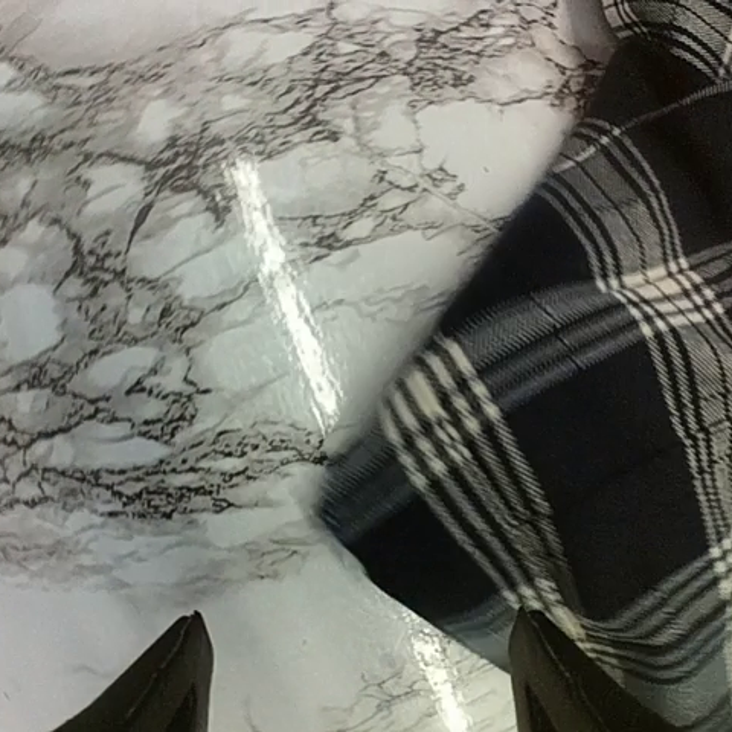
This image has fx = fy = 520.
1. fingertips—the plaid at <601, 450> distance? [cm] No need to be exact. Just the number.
7
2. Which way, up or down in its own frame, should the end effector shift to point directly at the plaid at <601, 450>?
up
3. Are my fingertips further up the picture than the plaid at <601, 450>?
no
